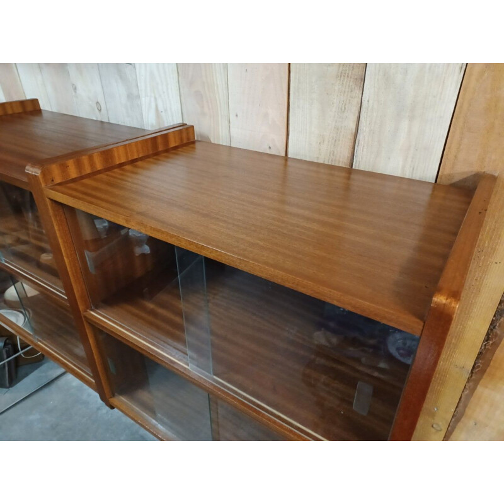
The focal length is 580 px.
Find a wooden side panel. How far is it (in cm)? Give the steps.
Position in the image: (443, 312)
Edges: (400, 438), (491, 176)
Size in the image = √((491 - 400)² + (438 - 176)²) = 277 px
True size ≈ 38.0 cm
Distance from the camera = focal length × true size / size in the image = 580 × 38.0 / 277 = 79.6 cm
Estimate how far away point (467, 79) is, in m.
0.997
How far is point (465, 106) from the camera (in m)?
1.012
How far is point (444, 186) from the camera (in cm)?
107.2
